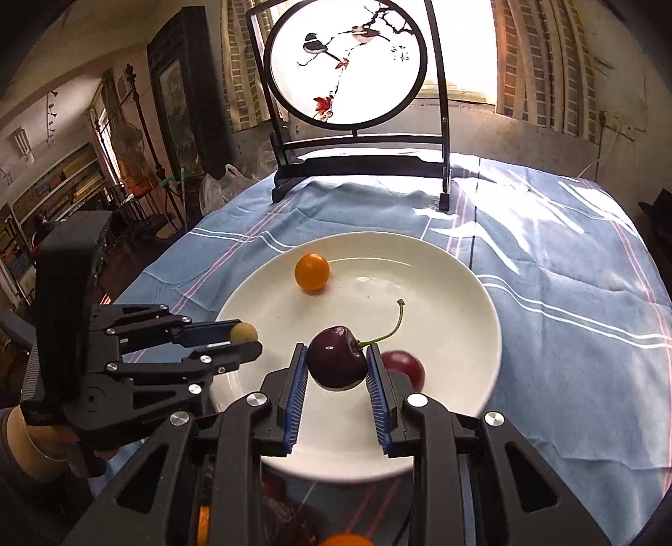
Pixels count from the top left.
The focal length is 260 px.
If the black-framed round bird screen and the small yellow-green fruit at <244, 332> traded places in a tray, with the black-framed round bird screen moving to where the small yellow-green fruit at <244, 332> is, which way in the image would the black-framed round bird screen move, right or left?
left
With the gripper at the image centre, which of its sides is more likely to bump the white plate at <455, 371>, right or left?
right
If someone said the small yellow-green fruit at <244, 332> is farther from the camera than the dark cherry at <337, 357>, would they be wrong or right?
right
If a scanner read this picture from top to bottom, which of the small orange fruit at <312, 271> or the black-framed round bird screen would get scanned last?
the small orange fruit
